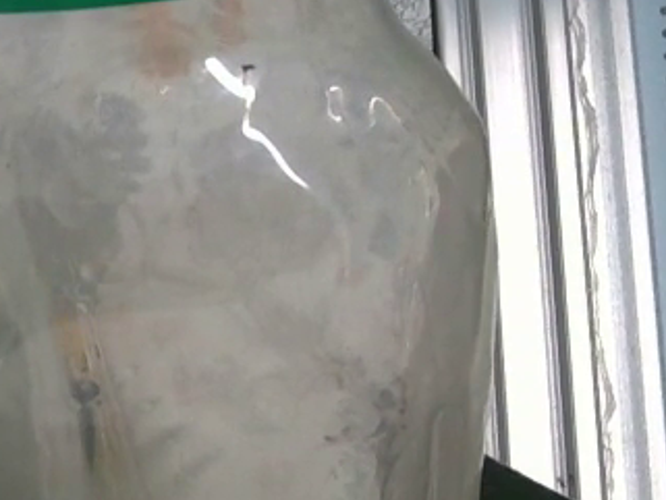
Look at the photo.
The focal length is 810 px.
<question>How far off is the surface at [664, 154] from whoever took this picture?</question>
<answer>40.2cm</answer>
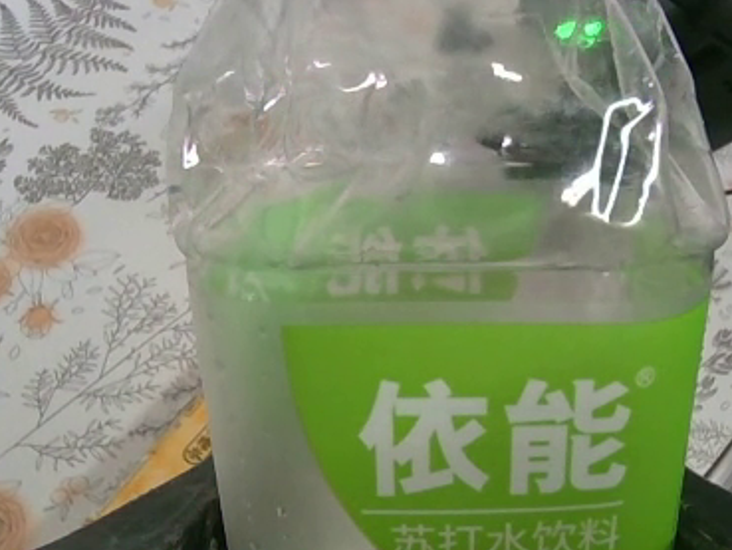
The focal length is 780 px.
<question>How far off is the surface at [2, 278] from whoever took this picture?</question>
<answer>46.6cm</answer>
